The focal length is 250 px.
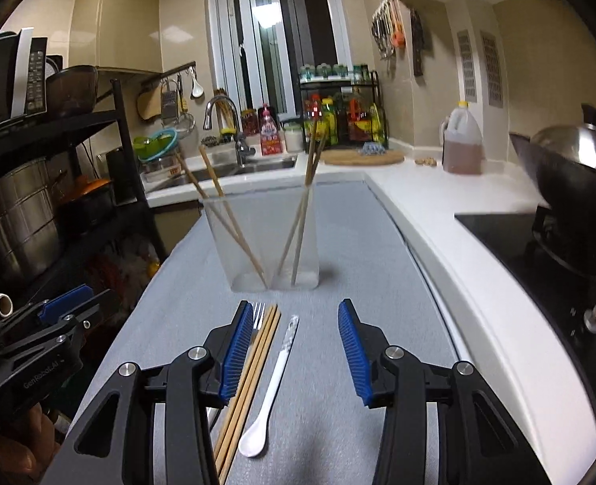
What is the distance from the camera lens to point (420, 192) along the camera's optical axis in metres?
0.53

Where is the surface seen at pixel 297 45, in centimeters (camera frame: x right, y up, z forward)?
(-0.1, 111.7, 105.7)

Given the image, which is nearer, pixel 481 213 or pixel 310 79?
pixel 481 213

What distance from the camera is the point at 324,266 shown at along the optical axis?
404mm

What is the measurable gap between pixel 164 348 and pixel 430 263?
0.39m

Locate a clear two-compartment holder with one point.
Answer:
(273, 242)

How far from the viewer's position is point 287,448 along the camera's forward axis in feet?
0.53

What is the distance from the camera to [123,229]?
0.71 metres

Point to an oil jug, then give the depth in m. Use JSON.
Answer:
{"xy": [462, 142], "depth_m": 0.600}

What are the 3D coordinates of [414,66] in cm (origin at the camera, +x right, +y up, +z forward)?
(41.8, 62.9, 63.2)

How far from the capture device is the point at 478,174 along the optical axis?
651 millimetres

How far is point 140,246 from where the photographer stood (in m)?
0.88

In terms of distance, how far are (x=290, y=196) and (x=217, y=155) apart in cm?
118.1

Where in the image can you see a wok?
[566,174]

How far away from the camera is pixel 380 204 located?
58.3 cm

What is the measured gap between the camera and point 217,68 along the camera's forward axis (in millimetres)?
1115

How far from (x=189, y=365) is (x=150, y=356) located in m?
0.28

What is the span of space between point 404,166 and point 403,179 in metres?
0.19

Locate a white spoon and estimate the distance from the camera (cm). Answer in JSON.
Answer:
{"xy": [273, 389], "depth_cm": 21.6}

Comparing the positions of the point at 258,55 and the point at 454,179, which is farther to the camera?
the point at 258,55

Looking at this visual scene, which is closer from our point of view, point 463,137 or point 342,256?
point 342,256
